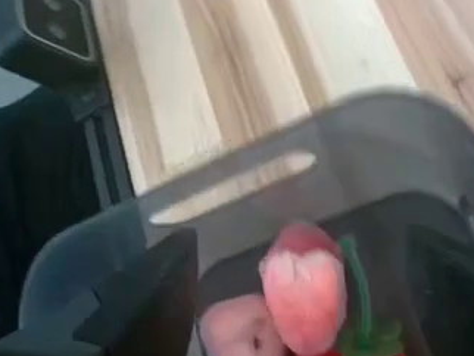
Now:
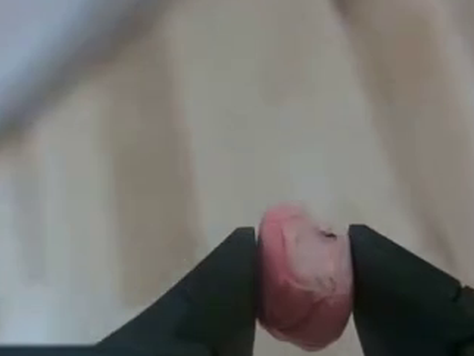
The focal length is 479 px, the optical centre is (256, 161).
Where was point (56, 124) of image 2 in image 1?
out of view
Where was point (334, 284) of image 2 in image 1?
moved
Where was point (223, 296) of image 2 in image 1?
on the gripper
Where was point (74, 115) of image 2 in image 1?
out of view
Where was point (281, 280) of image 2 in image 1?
moved
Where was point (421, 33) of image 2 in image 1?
out of view
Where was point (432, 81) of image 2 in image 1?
out of view
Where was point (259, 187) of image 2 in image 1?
out of view
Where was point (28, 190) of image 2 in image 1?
out of view
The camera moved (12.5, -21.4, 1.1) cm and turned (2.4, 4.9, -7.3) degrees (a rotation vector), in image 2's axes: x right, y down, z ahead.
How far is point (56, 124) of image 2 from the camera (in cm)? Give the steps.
Match in image 1: out of view, so can't triangulate
Depth ≈ 26.3 cm
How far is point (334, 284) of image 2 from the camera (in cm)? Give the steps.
Match in image 1: it moved, so can't triangulate
Depth ≈ 9.0 cm
